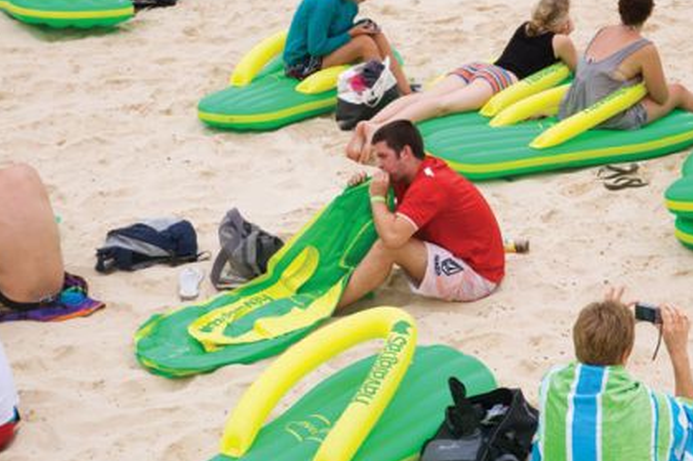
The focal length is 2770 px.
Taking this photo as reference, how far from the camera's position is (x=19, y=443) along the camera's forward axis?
1093 centimetres

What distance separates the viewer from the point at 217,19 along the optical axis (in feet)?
69.5

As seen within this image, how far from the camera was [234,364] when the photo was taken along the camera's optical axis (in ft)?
39.5

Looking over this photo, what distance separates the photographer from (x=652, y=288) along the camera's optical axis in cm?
1301

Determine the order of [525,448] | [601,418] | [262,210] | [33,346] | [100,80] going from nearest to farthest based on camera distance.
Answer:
[601,418], [525,448], [33,346], [262,210], [100,80]

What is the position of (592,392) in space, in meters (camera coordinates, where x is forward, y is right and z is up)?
(8.43, 0.75, -0.49)

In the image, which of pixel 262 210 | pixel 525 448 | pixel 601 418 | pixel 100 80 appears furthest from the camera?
pixel 100 80

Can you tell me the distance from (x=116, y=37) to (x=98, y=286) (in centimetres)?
730

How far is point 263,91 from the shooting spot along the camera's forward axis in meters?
17.8

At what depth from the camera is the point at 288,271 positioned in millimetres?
13349

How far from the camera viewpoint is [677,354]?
905 centimetres

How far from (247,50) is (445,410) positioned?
9805 mm

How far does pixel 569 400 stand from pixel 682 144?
7.59 meters

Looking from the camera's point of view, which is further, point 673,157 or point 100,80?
point 100,80

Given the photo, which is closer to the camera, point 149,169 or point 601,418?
point 601,418

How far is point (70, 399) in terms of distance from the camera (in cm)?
1157

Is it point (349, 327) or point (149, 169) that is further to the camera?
point (149, 169)

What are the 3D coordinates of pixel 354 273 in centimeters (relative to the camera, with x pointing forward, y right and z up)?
(1289, 4, -20)

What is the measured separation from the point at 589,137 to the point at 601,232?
1598 millimetres

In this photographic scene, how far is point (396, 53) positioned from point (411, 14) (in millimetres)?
2657

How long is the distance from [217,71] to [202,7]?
7.84 ft

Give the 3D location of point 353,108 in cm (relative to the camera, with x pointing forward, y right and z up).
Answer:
(1722, 4, 76)

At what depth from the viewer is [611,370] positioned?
8.45m
